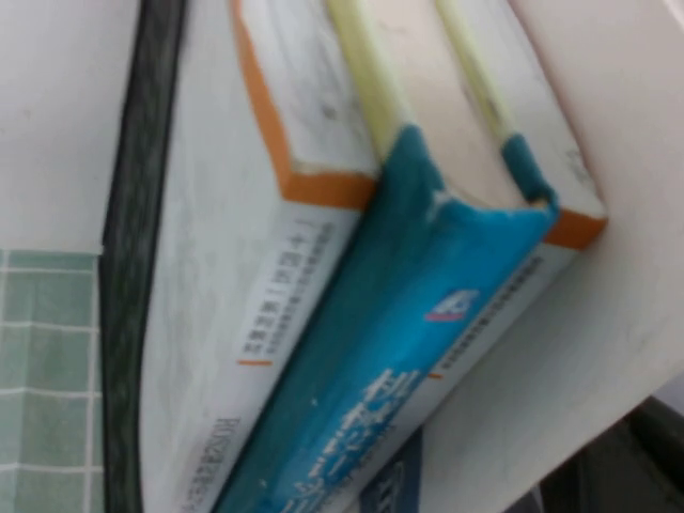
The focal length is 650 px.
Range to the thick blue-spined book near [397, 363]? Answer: It's about 9.9 centimetres away.
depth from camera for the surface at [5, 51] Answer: It's 27.9 centimetres away.
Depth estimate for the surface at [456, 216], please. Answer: Roughly 8.1 centimetres.
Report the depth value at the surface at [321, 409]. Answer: About 11.0 centimetres from the camera.
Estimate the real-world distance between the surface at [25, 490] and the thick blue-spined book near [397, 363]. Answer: 29.6 centimetres
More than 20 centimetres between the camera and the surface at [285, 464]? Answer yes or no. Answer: No.
